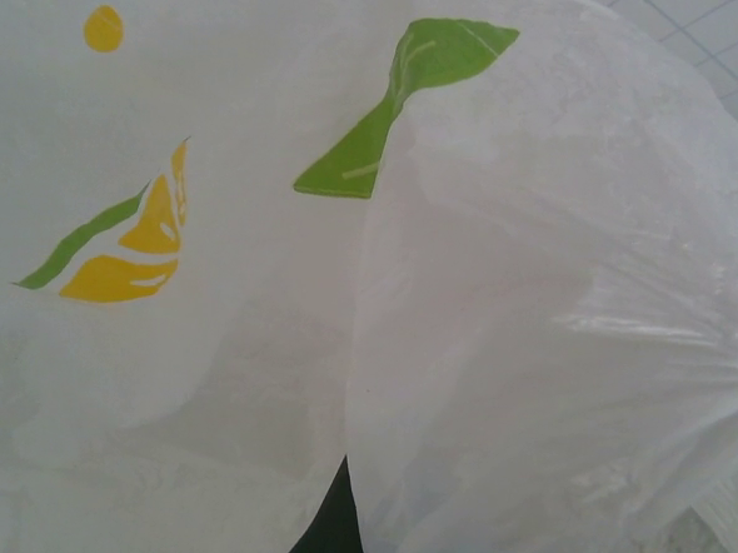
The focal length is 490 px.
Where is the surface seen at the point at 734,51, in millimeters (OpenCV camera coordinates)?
(385, -236, 506)

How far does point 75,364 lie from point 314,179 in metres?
0.154

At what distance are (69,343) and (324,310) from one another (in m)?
0.118

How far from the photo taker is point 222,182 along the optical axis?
27.1cm

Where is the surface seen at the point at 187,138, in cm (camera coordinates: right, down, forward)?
(-9.9, -7.5, 26.7)

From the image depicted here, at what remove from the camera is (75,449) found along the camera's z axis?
0.681ft

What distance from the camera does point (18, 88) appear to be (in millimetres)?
228

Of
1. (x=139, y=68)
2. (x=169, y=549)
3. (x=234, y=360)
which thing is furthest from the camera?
(x=139, y=68)

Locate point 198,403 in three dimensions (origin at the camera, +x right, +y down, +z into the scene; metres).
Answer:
(-0.079, 0.059, 0.227)

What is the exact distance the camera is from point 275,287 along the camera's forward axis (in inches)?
10.04

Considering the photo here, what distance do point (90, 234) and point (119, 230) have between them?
0.042 feet

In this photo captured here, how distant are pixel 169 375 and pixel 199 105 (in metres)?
0.148

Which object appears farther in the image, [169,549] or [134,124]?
[134,124]

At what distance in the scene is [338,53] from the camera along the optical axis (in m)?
0.318

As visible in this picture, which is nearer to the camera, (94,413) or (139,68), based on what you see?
(94,413)

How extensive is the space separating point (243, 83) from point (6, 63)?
112 millimetres

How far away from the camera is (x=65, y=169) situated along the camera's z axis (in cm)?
23.6

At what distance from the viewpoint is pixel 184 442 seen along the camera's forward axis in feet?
0.727

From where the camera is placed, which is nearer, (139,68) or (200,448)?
(200,448)

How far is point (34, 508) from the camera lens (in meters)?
0.193

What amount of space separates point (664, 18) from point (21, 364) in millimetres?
596

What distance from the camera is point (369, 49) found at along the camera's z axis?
326 mm

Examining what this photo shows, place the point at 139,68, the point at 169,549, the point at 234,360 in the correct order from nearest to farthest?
the point at 169,549 → the point at 234,360 → the point at 139,68
